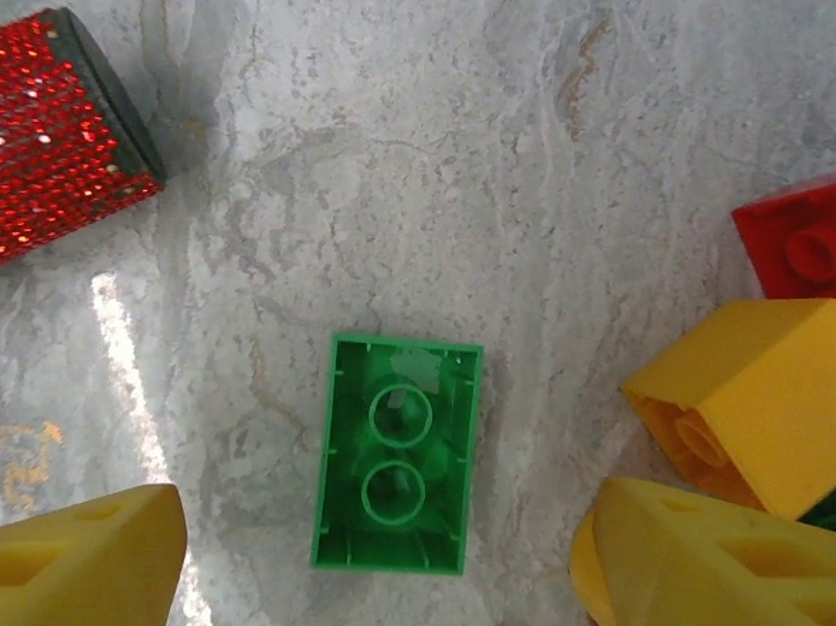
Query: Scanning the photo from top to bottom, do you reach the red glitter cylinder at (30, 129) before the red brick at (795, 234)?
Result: Yes
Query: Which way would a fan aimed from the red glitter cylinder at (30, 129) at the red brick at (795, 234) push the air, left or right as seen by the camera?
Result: Right
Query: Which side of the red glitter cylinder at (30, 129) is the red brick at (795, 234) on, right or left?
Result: Right
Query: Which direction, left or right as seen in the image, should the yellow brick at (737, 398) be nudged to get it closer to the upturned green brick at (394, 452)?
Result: Left
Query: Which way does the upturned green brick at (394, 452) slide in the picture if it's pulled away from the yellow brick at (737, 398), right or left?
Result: Left
